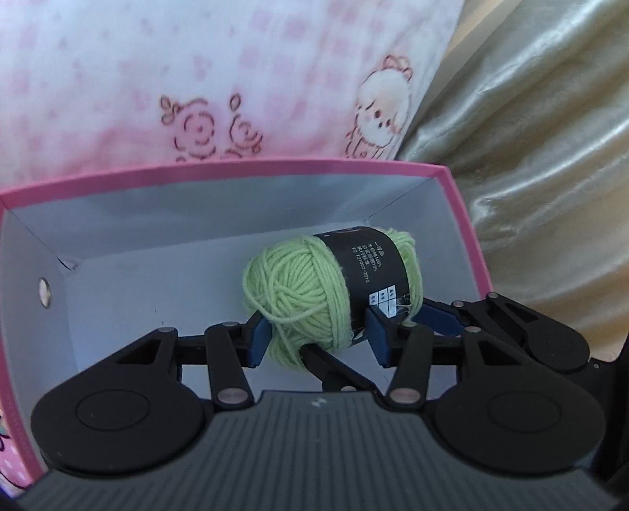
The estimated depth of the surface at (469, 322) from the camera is 152 millimetres.
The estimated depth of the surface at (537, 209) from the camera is 384 millimetres.
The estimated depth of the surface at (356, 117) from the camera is 239 millimetres.
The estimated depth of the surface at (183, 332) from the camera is 185 millimetres.
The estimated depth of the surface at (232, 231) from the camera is 210 millimetres.
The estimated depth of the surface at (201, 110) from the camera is 171 millimetres.
